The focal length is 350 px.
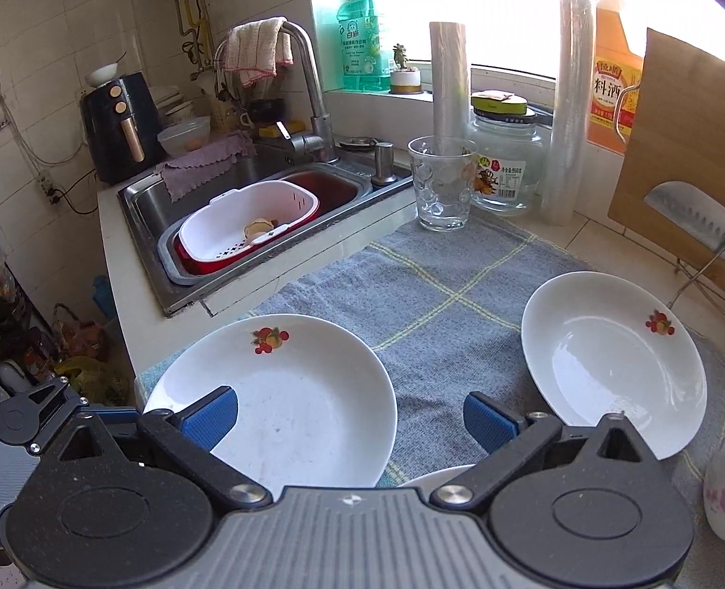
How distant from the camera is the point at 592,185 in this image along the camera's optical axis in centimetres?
39.0

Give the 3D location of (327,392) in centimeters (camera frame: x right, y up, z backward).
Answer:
(-2.5, -7.1, -24.7)

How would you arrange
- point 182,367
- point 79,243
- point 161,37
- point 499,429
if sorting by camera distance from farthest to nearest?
1. point 79,243
2. point 161,37
3. point 182,367
4. point 499,429

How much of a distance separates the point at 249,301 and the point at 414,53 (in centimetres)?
63.6

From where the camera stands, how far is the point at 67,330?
131.2 centimetres

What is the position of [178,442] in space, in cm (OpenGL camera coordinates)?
(-4.1, -3.3, -6.6)

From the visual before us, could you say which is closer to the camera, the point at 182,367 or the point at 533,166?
the point at 182,367

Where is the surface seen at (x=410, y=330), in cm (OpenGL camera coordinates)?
(4.0, -3.0, -29.3)

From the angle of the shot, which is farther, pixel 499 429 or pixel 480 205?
pixel 480 205

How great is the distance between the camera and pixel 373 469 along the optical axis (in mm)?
179

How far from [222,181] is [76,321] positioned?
50.83 inches

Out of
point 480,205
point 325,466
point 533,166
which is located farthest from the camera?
point 480,205

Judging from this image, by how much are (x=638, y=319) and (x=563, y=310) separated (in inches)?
3.35

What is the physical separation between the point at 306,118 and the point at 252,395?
2.499 ft

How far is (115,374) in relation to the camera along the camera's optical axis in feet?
4.053

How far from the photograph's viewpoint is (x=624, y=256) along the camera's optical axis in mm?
351

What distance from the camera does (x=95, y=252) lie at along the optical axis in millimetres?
1319

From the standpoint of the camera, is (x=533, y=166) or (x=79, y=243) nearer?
(x=533, y=166)

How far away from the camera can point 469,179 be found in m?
0.360

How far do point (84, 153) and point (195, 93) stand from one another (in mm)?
655

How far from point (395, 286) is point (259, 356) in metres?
0.144

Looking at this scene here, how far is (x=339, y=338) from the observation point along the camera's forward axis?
0.255 m

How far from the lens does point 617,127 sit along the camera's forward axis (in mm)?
285
